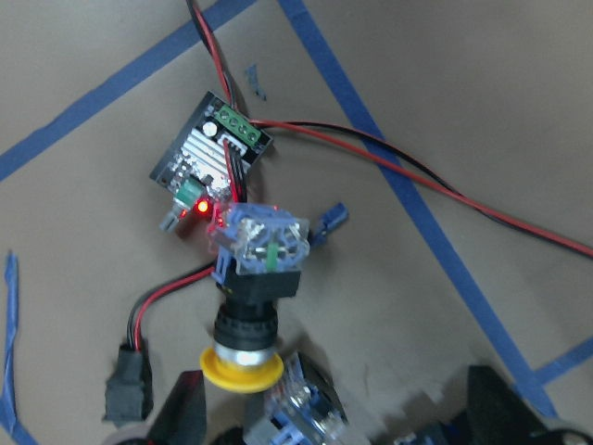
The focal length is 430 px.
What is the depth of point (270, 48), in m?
0.20
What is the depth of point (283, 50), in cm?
20.1
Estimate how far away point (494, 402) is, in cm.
12.4
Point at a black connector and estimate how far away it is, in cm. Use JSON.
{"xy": [128, 393], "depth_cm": 21.1}
